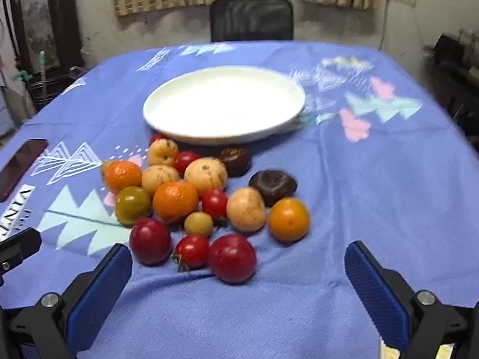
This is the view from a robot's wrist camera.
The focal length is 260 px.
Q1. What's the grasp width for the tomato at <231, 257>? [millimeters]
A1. roughly 38 millimeters

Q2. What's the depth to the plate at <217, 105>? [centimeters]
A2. roughly 42.4 centimeters

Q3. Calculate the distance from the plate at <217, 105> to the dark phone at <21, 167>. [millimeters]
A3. roughly 379 millimeters

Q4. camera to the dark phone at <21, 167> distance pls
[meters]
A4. roughly 0.334 meters

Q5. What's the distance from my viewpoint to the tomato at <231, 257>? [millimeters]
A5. roughly 188 millimeters

